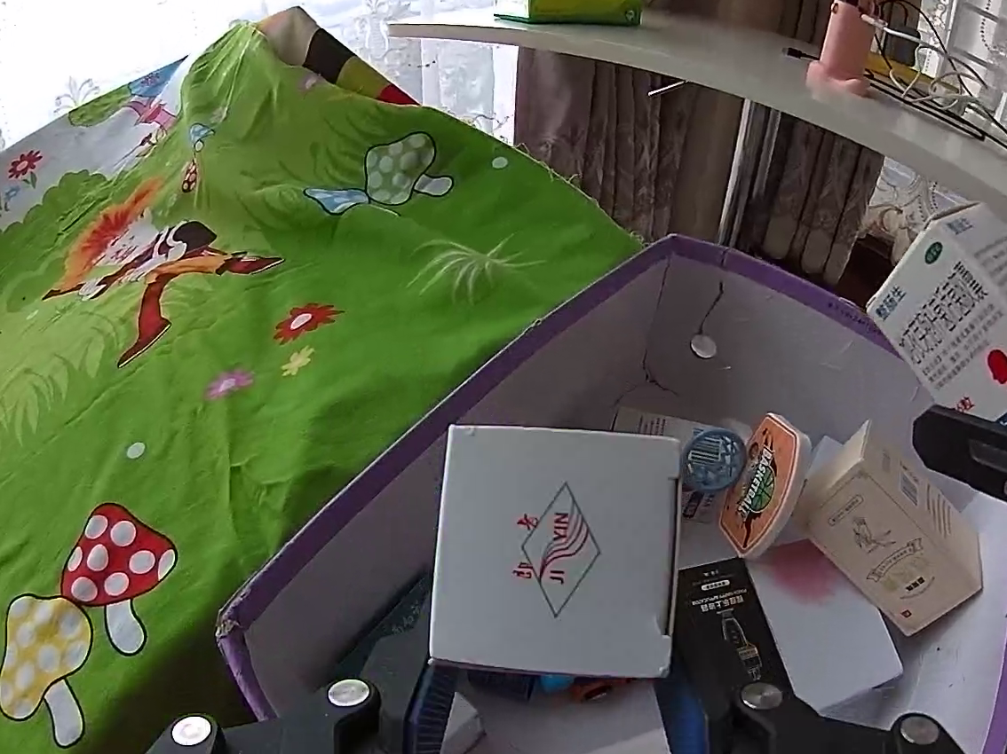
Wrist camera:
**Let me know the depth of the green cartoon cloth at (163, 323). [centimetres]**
Approximately 25.5 centimeters

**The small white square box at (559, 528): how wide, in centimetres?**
Approximately 3.8 centimeters

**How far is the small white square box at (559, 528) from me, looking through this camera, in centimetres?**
Approximately 8.5 centimeters

